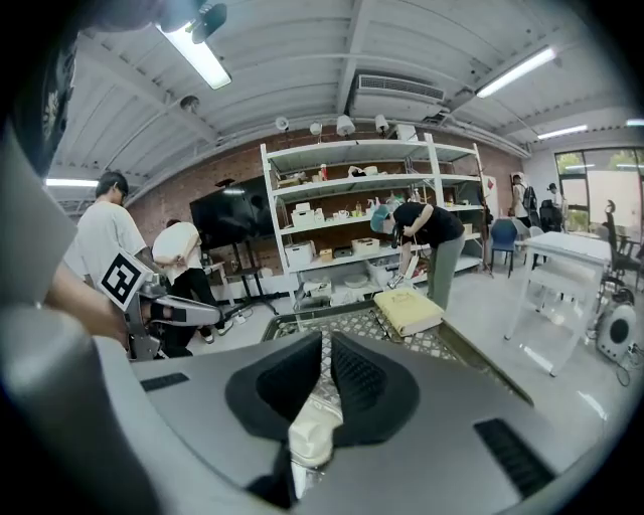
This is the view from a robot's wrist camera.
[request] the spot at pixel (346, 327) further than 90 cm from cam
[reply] No
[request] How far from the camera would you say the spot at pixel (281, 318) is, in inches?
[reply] About 24.1 in.
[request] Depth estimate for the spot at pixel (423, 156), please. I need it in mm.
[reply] 1868 mm or so.
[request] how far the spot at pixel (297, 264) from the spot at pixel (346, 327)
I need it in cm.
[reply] 120.0 cm or so.
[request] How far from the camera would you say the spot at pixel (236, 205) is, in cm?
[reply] The camera is 167.3 cm from the spot at pixel (236, 205).
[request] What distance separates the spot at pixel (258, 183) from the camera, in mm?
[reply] The spot at pixel (258, 183) sits about 1602 mm away.
